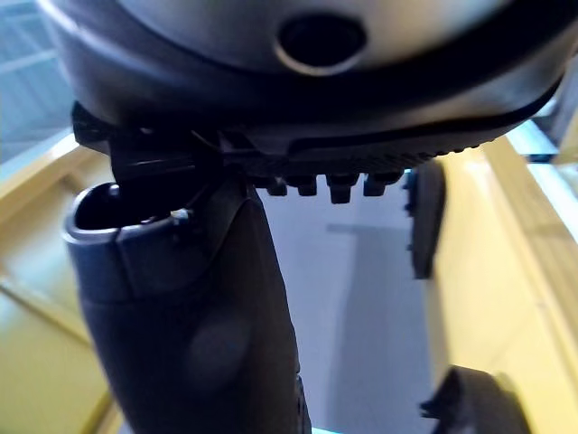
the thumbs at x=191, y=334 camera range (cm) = 5.6
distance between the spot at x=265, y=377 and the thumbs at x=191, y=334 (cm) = 2.7
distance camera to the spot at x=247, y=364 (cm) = 6.6
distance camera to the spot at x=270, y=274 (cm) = 7.3
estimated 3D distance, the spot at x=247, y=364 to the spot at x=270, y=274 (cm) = 2.2
